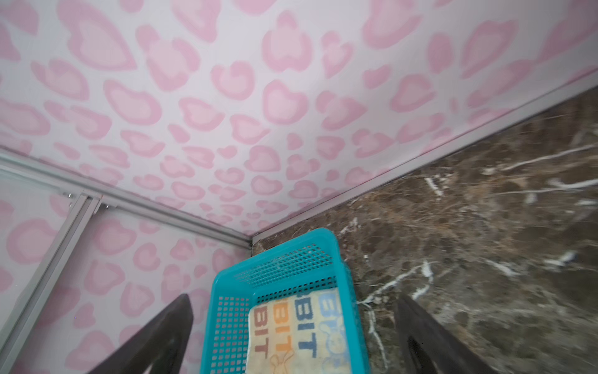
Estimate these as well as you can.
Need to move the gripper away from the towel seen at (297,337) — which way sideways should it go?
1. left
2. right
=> 1
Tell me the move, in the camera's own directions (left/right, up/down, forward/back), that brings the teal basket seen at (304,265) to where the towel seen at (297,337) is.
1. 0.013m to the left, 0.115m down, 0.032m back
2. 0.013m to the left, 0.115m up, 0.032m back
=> 1
